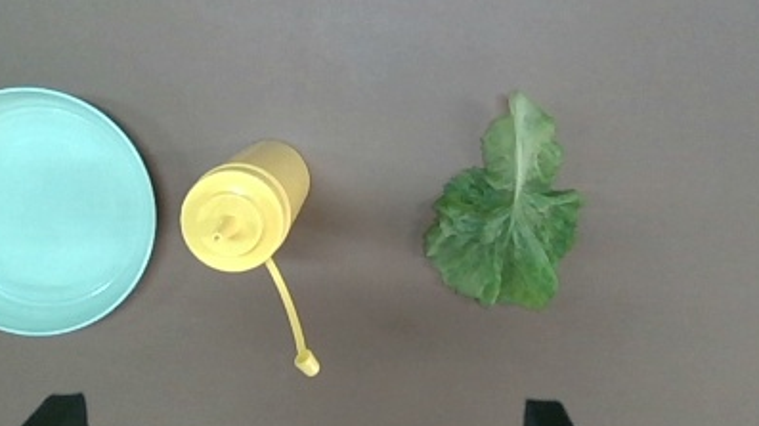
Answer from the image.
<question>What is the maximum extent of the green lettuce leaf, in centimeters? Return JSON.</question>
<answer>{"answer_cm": 15.7}</answer>
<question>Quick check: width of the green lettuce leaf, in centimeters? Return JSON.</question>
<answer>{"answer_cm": 10.7}</answer>
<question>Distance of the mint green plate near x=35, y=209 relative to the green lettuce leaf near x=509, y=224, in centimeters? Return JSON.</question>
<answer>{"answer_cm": 38.0}</answer>
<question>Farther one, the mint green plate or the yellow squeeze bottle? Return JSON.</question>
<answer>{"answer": "mint green plate"}</answer>
